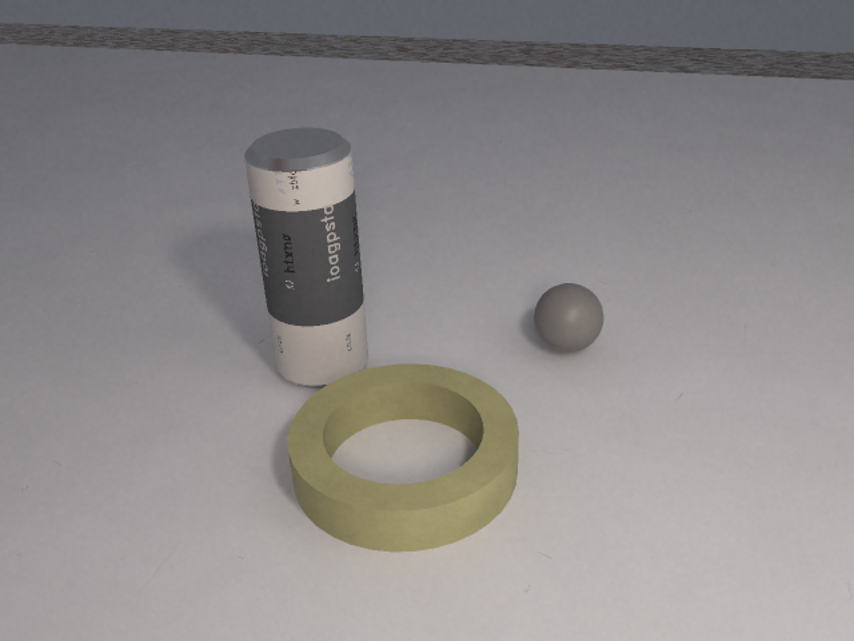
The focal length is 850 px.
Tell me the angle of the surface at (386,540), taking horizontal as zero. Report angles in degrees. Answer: 90
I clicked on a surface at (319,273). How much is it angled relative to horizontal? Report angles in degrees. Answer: 90
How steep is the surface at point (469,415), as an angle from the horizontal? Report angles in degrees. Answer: 90
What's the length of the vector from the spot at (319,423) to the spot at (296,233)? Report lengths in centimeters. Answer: 9.4
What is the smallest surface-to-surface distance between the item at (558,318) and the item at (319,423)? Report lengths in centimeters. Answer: 6.4
